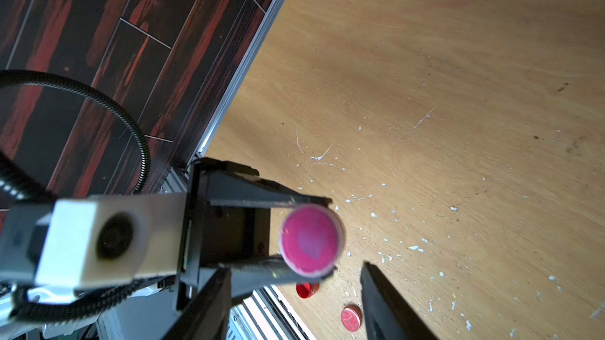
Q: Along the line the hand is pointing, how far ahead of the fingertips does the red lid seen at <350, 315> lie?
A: roughly 16.4 cm
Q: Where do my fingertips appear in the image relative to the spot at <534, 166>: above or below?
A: below
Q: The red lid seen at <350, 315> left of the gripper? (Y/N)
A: N
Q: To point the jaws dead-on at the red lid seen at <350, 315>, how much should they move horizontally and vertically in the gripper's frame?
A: right by 9.9 cm and down by 31.6 cm
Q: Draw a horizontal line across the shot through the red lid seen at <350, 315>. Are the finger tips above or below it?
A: above
